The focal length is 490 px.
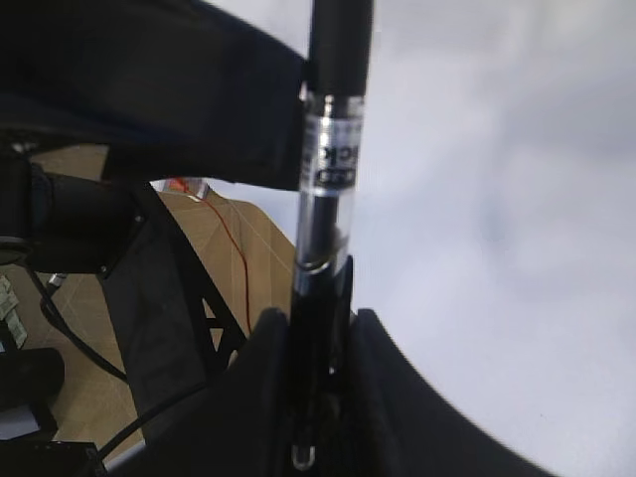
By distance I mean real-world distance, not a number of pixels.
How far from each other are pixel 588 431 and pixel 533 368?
0.046 m

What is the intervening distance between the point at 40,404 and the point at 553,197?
8.483 feet

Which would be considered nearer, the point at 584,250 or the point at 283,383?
the point at 283,383

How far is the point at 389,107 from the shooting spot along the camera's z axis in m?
0.393

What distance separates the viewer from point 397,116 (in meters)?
0.388

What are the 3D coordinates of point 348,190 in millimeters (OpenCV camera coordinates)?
(6, -6, 95)

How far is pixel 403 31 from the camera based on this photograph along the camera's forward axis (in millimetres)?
392

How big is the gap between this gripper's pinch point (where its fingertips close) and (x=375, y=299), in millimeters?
273

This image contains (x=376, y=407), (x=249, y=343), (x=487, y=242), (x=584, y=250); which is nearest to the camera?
(x=376, y=407)

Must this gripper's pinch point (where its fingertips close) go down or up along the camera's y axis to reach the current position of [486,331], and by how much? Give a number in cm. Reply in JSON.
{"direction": "down", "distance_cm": 5.2}

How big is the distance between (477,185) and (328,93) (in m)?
0.284

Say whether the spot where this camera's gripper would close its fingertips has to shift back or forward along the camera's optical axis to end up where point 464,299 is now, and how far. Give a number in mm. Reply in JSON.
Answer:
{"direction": "forward", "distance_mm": 227}

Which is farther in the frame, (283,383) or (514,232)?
(514,232)

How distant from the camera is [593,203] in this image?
1.014 ft

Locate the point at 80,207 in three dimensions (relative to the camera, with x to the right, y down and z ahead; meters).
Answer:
(-0.228, -0.012, 0.469)

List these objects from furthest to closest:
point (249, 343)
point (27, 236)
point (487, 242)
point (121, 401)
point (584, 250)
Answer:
1. point (121, 401)
2. point (27, 236)
3. point (487, 242)
4. point (584, 250)
5. point (249, 343)

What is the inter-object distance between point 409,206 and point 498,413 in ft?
0.514

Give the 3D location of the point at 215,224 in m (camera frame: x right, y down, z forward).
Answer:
(-0.344, 0.015, 1.601)

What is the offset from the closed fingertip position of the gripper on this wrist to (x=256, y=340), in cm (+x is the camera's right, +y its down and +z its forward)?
(-1.2, -0.1, -2.2)

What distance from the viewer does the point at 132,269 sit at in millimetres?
526

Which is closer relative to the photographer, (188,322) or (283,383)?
(283,383)

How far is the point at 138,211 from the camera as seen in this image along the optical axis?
1.683ft

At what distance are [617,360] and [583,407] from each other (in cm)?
3.6

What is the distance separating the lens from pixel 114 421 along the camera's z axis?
2.019 m

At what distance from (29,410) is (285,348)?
2.645 meters

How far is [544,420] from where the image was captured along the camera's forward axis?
315 mm

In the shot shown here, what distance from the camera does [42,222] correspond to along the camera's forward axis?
43.7 cm
